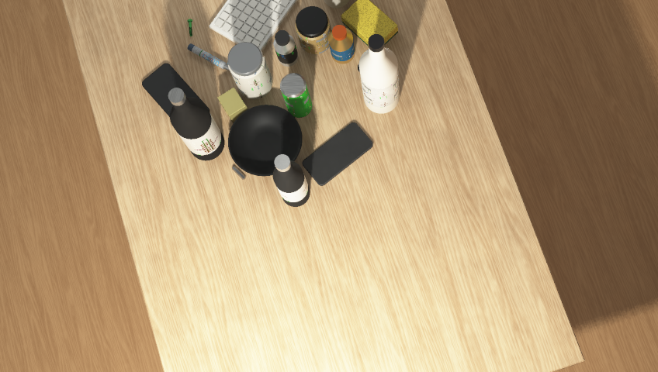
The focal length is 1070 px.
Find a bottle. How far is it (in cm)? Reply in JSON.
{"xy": [290, 181], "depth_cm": 207.1}
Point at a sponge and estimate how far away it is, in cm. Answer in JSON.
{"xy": [368, 21], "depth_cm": 228.2}
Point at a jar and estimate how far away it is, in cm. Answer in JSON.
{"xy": [313, 29], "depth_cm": 221.5}
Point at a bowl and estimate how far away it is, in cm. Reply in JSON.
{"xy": [264, 139], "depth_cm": 226.4}
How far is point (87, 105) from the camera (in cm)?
297.1
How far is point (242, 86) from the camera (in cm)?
221.9
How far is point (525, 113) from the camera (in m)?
2.863
